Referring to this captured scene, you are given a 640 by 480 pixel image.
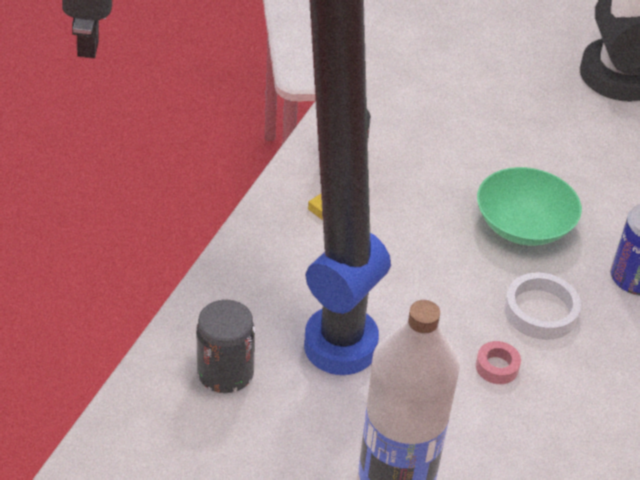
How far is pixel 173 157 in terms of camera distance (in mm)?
2978

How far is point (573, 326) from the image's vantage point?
159.1 cm

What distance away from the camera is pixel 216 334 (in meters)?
1.423

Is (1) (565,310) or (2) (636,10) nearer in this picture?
(1) (565,310)

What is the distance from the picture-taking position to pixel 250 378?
149.4cm

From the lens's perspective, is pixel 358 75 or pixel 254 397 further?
pixel 254 397

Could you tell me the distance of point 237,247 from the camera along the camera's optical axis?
5.469ft

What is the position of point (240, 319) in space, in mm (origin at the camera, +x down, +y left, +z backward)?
(93, 93, -1441)

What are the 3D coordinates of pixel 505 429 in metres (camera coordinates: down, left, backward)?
(0.227, -0.222, -1.477)

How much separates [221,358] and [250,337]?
42 millimetres

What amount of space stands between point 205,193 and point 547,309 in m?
1.412

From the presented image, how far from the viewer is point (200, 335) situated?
144.3 cm

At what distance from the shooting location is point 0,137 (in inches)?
117.92

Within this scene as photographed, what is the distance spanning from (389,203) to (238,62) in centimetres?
159.9

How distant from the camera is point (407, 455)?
1281 mm

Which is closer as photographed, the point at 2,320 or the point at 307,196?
the point at 307,196

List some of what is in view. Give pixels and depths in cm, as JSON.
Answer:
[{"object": "bowl", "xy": [528, 205], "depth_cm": 174.9}, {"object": "bottle", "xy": [409, 400], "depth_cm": 121.6}]

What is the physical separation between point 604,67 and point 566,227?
14.53 inches
